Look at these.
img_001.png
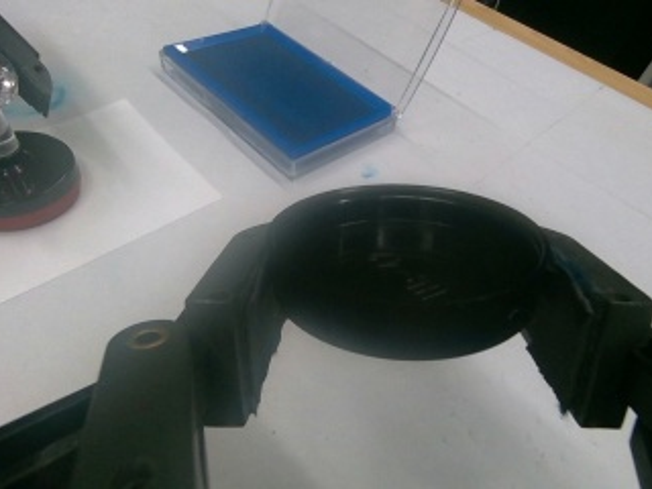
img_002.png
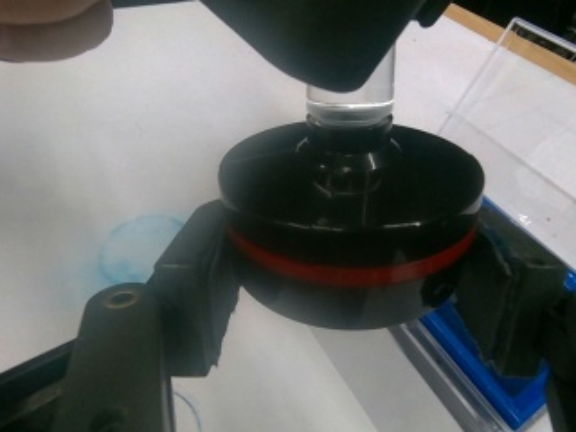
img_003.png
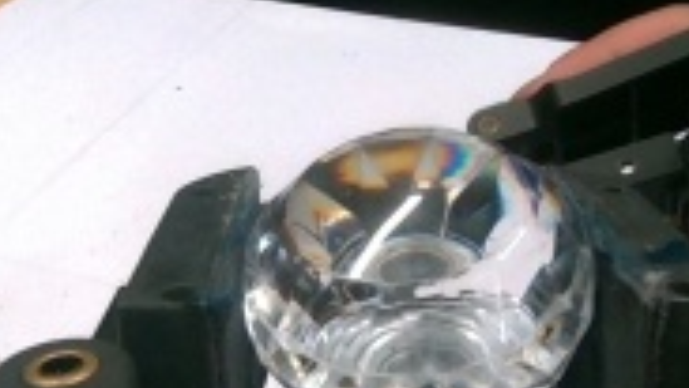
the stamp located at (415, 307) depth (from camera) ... 7.8 centimeters.
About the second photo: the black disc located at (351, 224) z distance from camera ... 6.9 centimeters.
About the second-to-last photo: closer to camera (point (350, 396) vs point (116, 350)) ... Point (116, 350).
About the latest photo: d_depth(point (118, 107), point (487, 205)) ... 36.3 centimeters.
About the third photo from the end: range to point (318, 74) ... 29.4 centimeters.
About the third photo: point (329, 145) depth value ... 41.5 centimeters.
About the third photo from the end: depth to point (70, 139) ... 24.9 centimeters.
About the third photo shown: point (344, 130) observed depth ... 42.6 centimeters.
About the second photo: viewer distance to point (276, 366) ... 16.0 centimeters.
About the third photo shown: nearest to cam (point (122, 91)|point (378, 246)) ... Point (378, 246).
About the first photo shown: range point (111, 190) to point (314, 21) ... 19.8 centimeters.
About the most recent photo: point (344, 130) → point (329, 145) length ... 1.6 centimeters.
